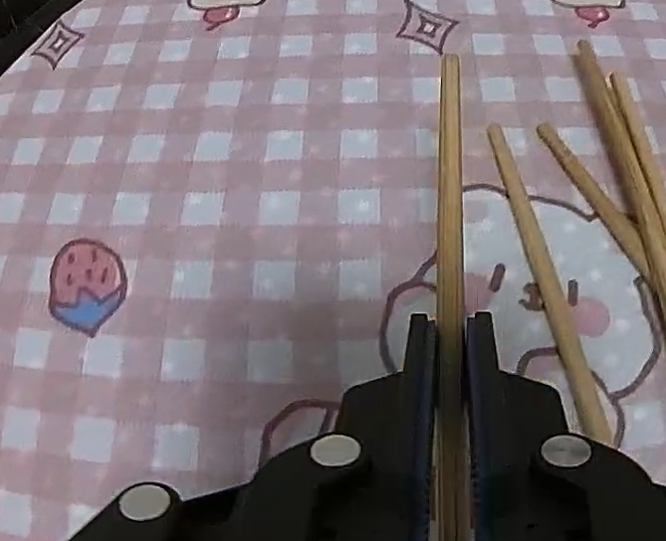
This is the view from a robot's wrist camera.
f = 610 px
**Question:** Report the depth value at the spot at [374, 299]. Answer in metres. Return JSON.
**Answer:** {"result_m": 0.167}

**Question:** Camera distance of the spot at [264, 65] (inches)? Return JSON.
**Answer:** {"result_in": 8.4}

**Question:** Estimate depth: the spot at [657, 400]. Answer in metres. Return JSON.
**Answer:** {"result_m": 0.146}

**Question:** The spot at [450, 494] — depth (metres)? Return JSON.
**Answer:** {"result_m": 0.124}

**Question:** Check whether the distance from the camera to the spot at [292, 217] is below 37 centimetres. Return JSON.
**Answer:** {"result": true}

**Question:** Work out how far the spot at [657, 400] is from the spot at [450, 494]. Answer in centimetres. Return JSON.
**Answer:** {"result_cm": 6.6}

